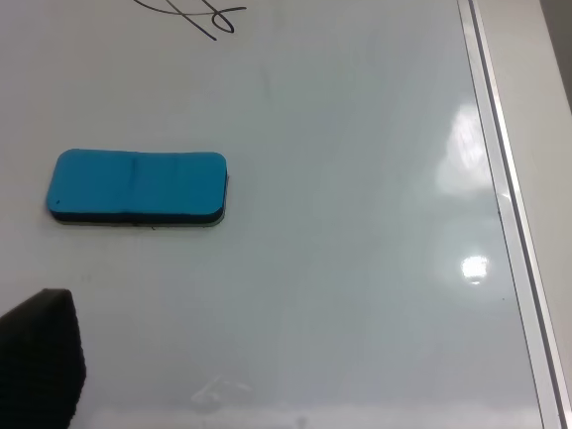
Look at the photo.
To fit around the eraser at pixel (137, 186), the fingers should spread 5 centimeters.
The range from the camera to the eraser at pixel (137, 186) is 38 centimeters.
At full length, the eraser at pixel (137, 186) measures close to 11 centimeters.
The real-world distance between the notes at pixel (185, 4) and the eraser at pixel (137, 186) is approximately 20 centimeters.
The range from the camera to the notes at pixel (185, 4) is 51 centimeters.
